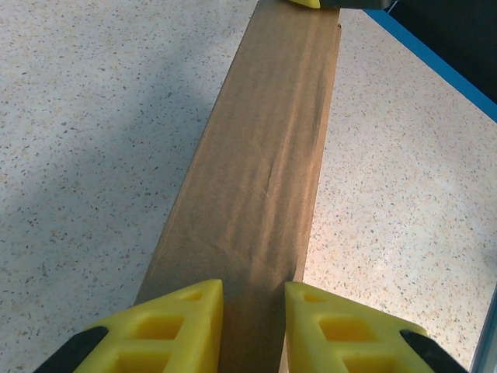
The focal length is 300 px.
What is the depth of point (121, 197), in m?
0.271
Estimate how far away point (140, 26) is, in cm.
36.2
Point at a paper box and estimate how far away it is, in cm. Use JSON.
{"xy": [264, 172], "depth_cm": 12.6}
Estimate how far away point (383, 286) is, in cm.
30.7
